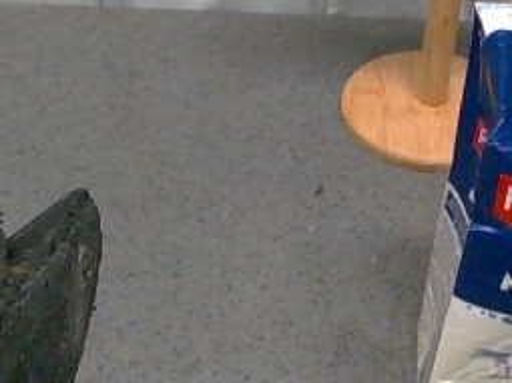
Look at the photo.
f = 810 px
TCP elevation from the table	27.9cm
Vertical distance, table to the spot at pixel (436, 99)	1.7cm
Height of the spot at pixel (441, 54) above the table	5.5cm
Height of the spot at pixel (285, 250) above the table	0.0cm
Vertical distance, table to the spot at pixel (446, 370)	6.2cm
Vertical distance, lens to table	35.1cm
